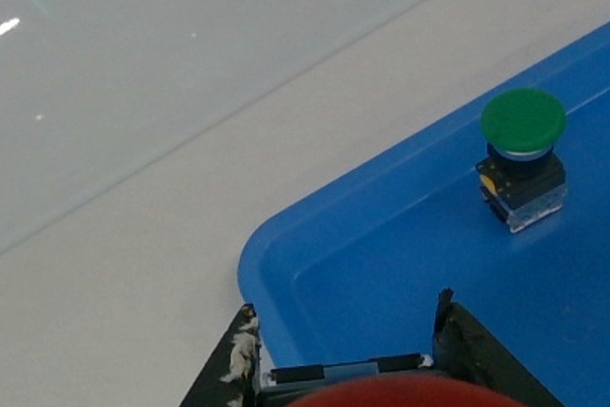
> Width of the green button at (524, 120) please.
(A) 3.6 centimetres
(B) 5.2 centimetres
A
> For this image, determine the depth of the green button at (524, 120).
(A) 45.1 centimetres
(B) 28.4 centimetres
B
